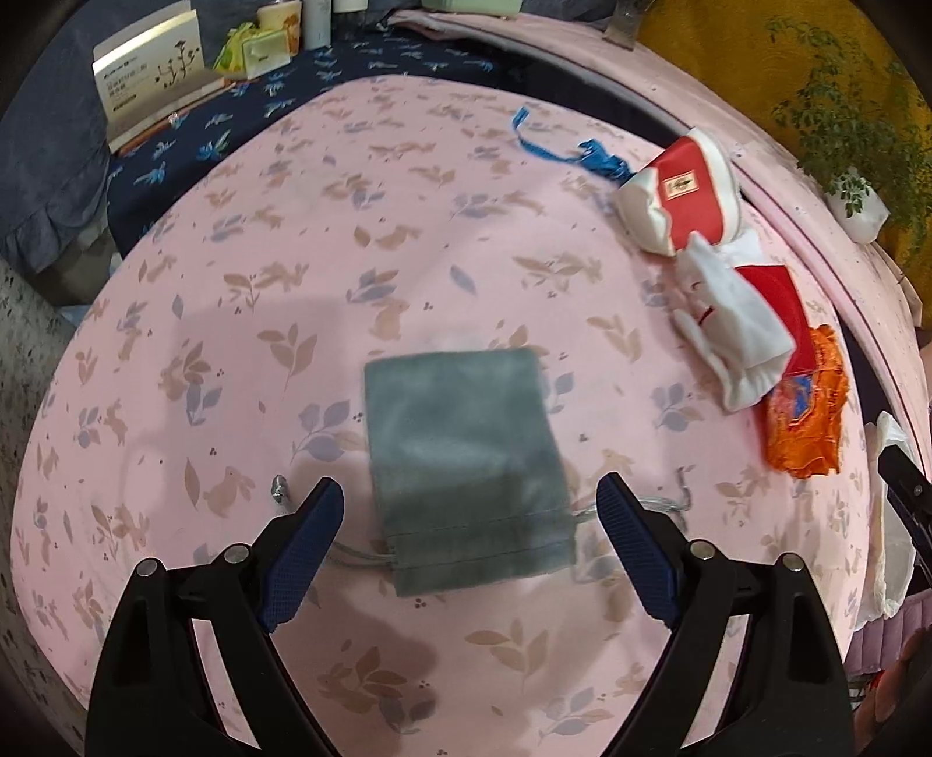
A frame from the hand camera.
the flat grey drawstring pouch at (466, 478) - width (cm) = 7.5
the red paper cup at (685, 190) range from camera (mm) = 182
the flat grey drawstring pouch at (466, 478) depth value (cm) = 12.9
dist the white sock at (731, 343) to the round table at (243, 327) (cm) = 24.5
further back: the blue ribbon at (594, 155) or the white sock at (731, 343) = blue ribbon
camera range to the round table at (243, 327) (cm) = 15.4
